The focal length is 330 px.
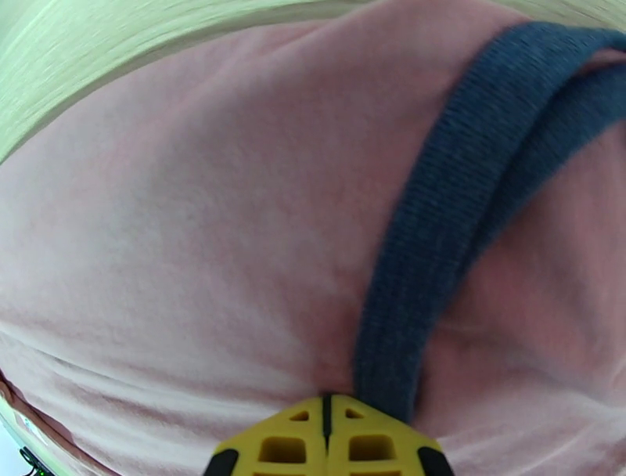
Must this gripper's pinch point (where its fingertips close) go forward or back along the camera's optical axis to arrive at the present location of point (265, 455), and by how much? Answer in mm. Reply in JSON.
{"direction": "back", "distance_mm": 24}

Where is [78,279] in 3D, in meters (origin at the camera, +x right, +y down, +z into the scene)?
(-0.103, 0.014, 0.108)

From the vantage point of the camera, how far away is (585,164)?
0.209 ft

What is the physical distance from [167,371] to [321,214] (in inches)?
3.31

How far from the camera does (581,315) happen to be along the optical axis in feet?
0.240

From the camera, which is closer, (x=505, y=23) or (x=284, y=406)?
(x=505, y=23)

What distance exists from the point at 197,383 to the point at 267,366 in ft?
0.104

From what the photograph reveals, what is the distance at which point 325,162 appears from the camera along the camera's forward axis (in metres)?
0.078

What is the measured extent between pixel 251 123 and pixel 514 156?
0.218 ft

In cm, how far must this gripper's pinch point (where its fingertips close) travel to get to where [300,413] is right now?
1.6

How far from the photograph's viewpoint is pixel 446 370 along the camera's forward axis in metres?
0.084

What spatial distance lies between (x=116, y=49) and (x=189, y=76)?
4.2 cm

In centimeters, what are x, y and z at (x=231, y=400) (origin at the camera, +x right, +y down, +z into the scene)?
(-3.2, 5.4, 10.4)

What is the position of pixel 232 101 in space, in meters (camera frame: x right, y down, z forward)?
(-0.024, -0.039, 0.079)

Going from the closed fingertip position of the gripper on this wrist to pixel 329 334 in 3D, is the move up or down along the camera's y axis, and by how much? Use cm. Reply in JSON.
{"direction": "up", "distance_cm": 2.5}

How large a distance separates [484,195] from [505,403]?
2.68 inches

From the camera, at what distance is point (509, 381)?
0.270 ft

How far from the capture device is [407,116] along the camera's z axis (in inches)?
2.82

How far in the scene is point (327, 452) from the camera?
6.1 cm

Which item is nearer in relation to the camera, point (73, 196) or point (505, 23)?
point (505, 23)

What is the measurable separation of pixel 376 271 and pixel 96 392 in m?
0.157

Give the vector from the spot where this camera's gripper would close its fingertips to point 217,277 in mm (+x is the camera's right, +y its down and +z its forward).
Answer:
(-33, -40, 2)

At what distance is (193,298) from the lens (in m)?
0.096

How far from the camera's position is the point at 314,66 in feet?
0.239

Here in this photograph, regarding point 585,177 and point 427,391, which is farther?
point 427,391
